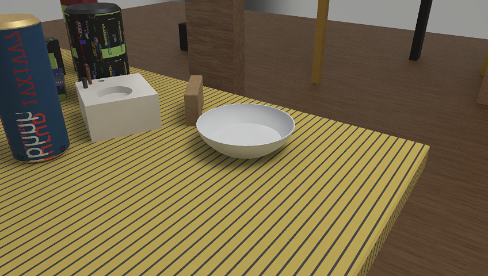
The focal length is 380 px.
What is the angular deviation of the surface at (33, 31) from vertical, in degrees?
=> 0
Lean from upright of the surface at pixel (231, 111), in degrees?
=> 28
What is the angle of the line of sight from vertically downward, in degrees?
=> 62
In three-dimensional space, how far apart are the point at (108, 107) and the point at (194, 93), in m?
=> 0.09
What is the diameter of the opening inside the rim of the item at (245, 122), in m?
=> 0.10
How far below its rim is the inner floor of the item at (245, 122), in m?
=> 0.02
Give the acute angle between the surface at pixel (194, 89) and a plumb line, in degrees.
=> 89
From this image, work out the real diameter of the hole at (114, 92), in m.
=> 0.04
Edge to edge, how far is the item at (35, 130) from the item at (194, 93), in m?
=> 0.13
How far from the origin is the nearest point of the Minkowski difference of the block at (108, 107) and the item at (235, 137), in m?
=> 0.05
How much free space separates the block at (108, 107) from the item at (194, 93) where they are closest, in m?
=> 0.03
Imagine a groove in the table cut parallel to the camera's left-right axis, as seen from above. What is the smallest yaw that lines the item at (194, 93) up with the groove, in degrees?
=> 89
